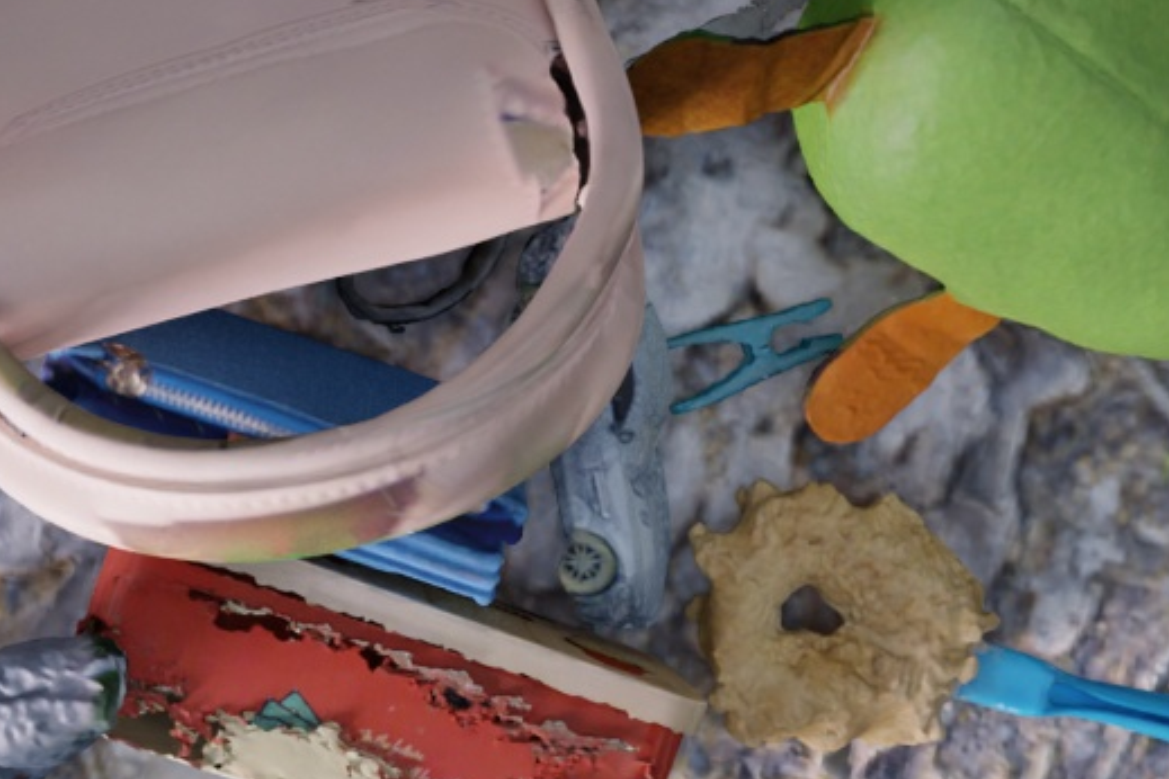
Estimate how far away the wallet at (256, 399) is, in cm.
56.9
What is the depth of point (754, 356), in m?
0.603
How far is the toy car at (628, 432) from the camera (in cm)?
58.8
